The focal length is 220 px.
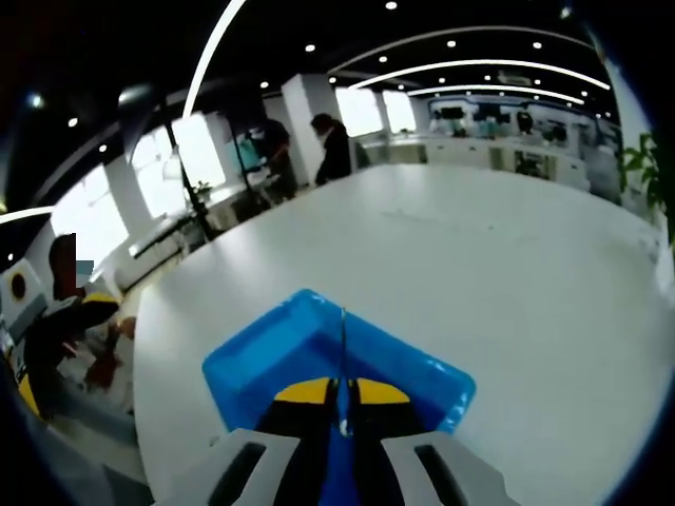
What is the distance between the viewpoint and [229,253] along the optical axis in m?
0.50

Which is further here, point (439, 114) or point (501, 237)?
point (439, 114)

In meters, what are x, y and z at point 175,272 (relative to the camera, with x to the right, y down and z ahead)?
(-0.468, 0.007, 0.511)

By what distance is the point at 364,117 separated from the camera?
13.416 ft

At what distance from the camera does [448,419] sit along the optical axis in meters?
0.09

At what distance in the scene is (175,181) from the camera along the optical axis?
0.58 m

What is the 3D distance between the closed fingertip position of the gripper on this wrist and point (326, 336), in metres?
0.09

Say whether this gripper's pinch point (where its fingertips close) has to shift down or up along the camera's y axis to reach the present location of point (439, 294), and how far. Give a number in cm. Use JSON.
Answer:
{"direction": "up", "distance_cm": 3.4}

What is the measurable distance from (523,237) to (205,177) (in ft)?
13.47

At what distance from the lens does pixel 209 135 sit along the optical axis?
283.3 centimetres

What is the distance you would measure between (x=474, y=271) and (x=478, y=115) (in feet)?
16.81

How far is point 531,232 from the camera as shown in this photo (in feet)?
0.93

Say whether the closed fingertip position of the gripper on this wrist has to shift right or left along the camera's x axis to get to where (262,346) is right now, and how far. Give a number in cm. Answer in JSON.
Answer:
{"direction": "left", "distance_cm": 7.6}

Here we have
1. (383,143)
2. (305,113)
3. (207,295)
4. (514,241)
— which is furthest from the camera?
(305,113)

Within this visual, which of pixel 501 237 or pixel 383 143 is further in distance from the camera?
pixel 383 143

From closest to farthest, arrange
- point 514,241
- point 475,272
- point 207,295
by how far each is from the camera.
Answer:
1. point 475,272
2. point 514,241
3. point 207,295

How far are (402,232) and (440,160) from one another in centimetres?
230.0

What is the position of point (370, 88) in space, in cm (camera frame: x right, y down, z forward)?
(71.4, -426.3, 390.4)

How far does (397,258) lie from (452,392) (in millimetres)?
228

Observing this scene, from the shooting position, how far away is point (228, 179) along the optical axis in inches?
131.35

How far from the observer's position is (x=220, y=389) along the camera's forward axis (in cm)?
14.3

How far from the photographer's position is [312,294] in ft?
0.65

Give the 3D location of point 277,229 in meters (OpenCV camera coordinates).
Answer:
(-0.160, -0.105, 0.551)

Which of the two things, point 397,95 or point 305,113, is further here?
point 397,95

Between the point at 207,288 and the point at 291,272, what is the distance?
18.4 cm

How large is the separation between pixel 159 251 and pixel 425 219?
4062 millimetres

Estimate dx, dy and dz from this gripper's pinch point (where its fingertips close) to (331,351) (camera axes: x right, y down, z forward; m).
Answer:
(-0.012, 0.015, 0.076)
